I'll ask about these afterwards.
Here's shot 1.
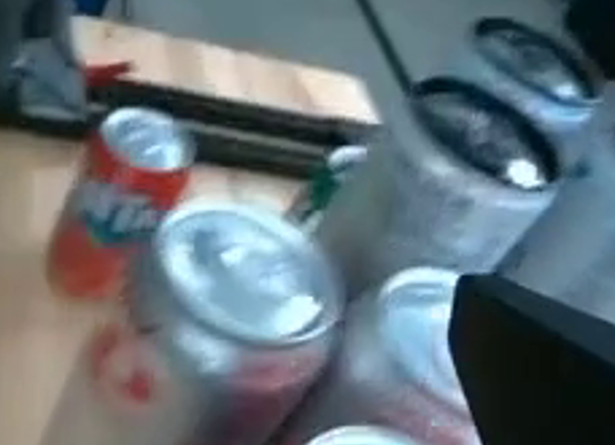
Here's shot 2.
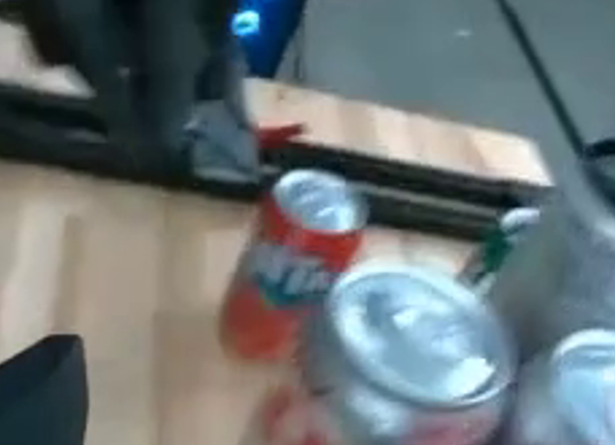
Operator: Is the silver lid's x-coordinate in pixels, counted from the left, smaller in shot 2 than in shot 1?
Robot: no
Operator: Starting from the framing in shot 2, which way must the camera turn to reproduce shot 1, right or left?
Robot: right
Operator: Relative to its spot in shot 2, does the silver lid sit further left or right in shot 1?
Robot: left
